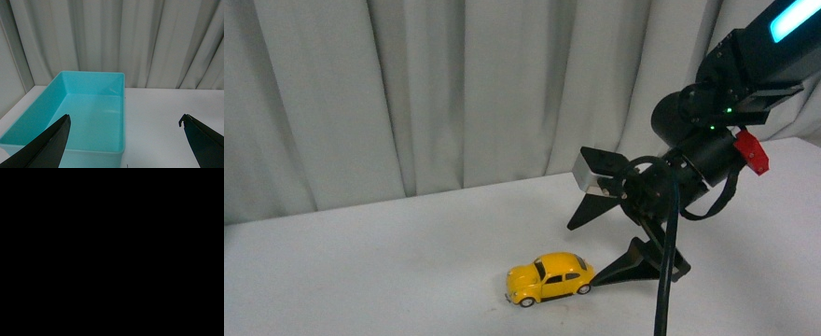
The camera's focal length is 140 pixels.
In the direction the gripper is pointing, how far off is the teal bin at pixel (42,105)?
Answer: Approx. 0.238 m
is the teal bin at pixel (42,105) more right than the gripper fingers
Return a boolean.
Answer: False
